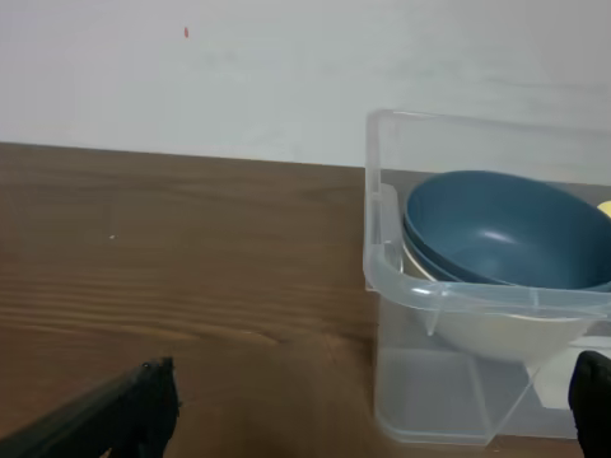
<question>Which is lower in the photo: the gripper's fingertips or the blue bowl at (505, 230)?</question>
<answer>The gripper's fingertips are lower in the photo.</answer>
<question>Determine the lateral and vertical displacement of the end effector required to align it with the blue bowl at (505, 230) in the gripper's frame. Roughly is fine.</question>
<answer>The gripper should go 129 millimeters right and 94 millimeters down.</answer>
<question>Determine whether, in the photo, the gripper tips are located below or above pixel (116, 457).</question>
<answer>The gripper tips appear above pixel (116, 457) in the photo.</answer>
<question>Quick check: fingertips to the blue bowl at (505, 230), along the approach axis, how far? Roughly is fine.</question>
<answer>The blue bowl at (505, 230): 266 millimeters.</answer>
